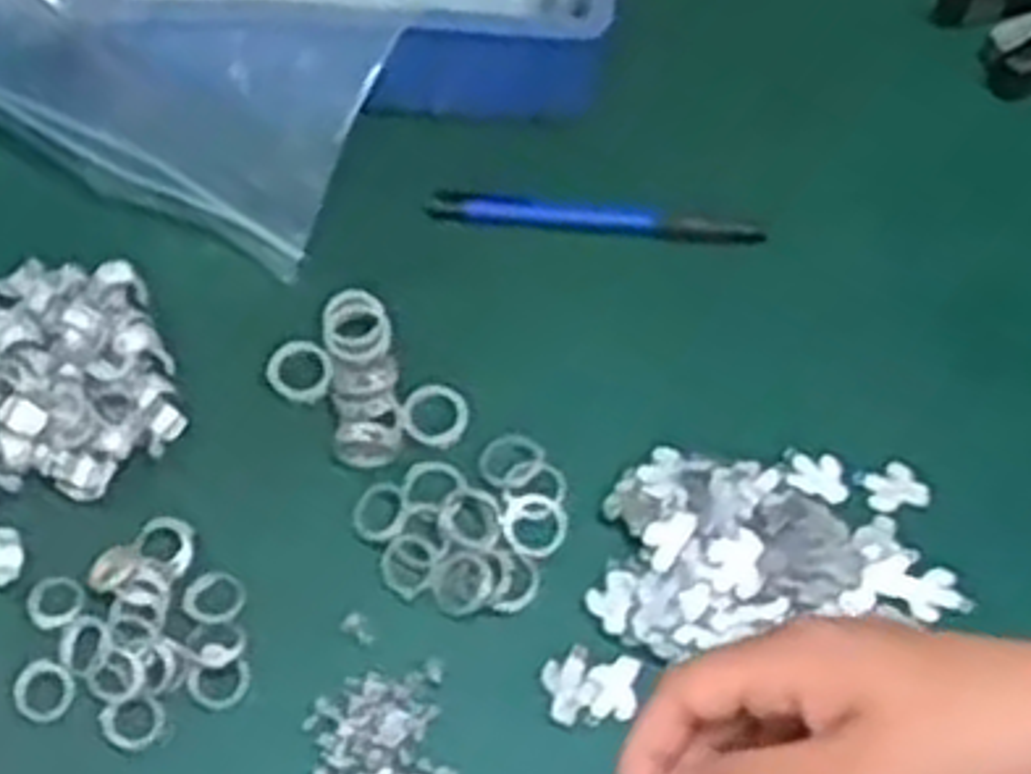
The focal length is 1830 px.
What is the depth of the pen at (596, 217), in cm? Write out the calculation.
Opposite edges: (425, 204), (766, 236)
Real size across the line of sight ≈ 14.7 cm
Size in the image = √((766 − 425)² + (236 − 204)²) = 342 px
Depth = focal length × real size ÷ size in the image = 1830 × 14.7 ÷ 342 = 78.7 cm
